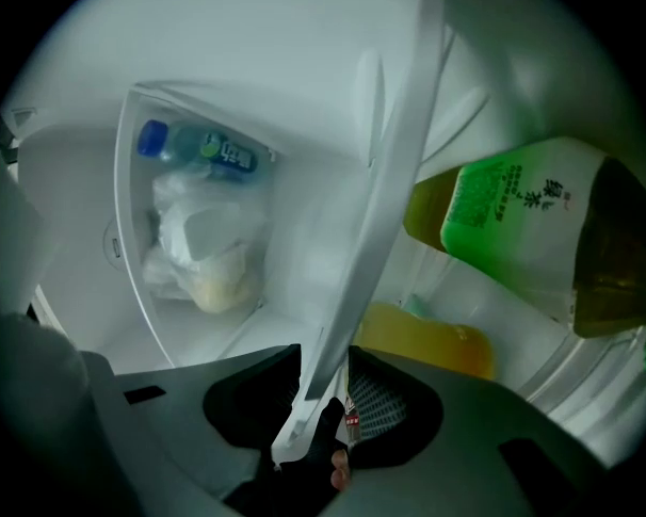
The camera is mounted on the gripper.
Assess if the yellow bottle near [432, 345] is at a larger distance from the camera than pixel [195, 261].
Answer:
no
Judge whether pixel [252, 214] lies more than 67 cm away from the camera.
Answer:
no
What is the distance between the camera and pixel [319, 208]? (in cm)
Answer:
31.9 cm
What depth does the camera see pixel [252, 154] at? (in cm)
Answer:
23.7 cm
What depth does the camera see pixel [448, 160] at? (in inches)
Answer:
4.7 in
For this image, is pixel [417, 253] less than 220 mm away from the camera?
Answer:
no
